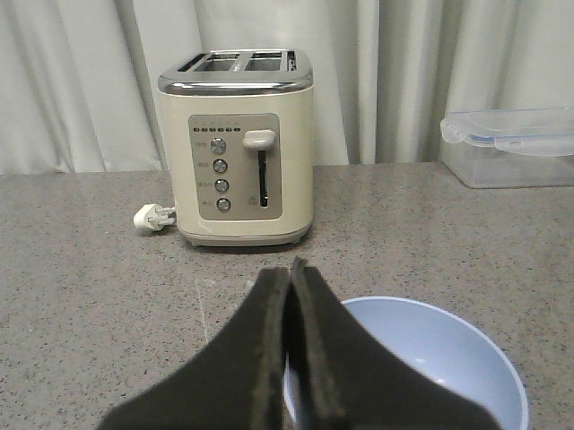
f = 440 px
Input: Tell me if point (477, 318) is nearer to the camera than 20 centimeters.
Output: No.
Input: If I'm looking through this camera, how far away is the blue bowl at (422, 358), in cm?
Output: 30.5 centimeters or so.
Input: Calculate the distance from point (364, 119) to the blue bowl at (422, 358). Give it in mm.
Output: approx 430 millimeters
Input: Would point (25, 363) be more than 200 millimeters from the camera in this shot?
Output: Yes.
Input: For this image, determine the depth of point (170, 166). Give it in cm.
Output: Estimated at 43.6 centimeters.
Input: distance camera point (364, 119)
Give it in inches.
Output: About 26.3 inches from the camera.
